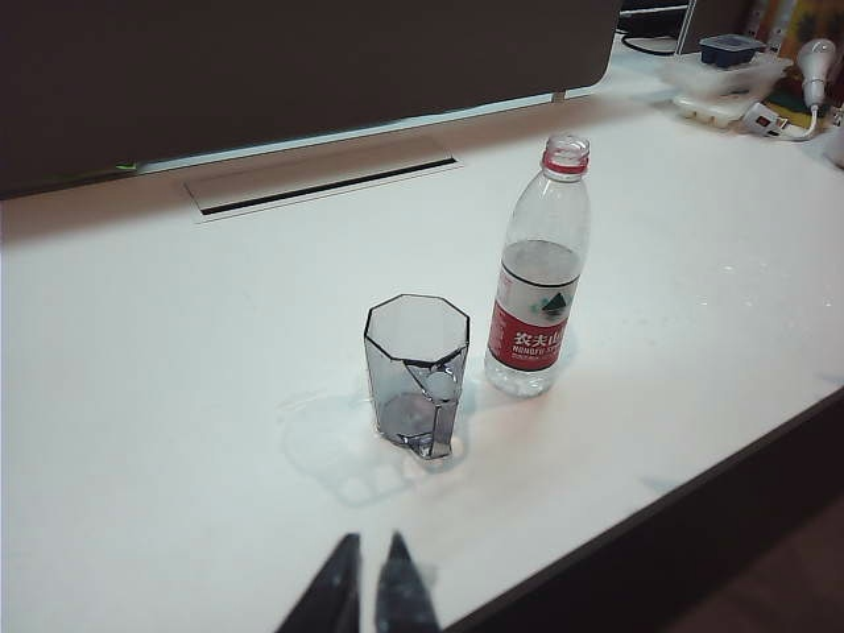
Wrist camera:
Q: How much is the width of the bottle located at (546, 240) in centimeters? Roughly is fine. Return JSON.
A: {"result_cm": 6}
